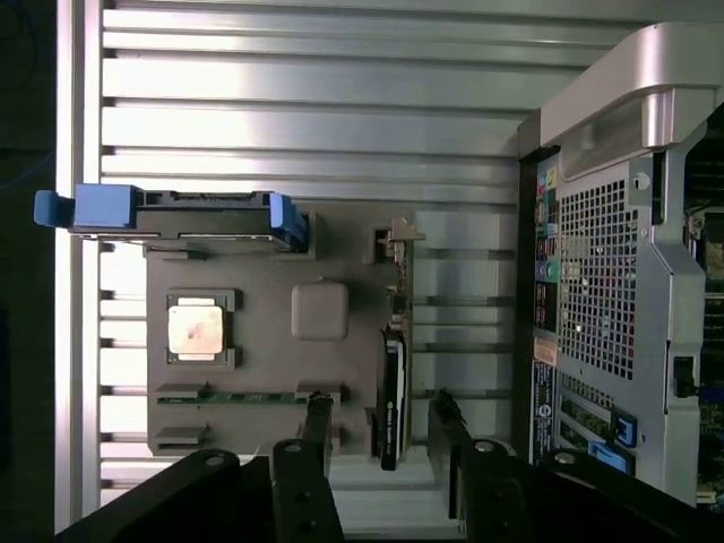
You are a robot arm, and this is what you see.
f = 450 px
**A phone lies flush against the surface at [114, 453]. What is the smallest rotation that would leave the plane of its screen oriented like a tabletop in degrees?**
0 degrees.

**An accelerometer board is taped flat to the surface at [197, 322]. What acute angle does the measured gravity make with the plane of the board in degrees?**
88 degrees.

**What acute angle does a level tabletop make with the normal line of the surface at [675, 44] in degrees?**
81 degrees.

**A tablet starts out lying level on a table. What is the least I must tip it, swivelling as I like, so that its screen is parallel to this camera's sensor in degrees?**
1 degree.

